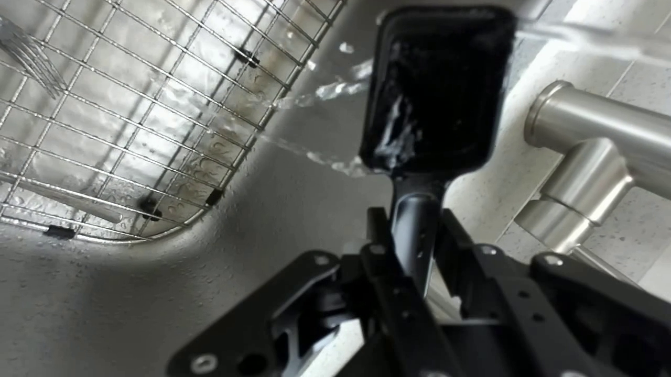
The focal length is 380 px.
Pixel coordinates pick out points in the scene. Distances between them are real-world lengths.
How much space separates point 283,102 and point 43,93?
0.216 meters

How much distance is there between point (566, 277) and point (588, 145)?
0.185m

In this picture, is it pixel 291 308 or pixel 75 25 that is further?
pixel 75 25

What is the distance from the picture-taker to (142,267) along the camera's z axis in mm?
389

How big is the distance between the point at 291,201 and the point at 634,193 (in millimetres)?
287

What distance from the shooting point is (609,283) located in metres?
0.108

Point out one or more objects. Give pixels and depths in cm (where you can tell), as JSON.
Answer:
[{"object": "black scoop", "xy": [445, 99], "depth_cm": 12.9}, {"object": "wire grid", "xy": [125, 151]}]

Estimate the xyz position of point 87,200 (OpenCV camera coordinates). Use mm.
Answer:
(-236, 10, 362)

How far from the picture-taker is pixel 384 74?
0.411 feet

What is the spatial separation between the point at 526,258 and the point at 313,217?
0.196m

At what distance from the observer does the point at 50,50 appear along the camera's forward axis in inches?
11.89

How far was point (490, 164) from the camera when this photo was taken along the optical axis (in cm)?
29.7

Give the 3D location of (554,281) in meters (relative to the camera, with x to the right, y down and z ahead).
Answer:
(0.063, 0.027, 0.113)

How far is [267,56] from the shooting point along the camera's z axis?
402mm

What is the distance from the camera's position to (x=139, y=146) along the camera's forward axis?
1.228ft

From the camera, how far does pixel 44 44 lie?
0.297 metres

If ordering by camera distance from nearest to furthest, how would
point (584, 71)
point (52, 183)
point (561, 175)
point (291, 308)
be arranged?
point (291, 308) → point (561, 175) → point (584, 71) → point (52, 183)

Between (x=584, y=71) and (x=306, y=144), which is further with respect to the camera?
(x=306, y=144)
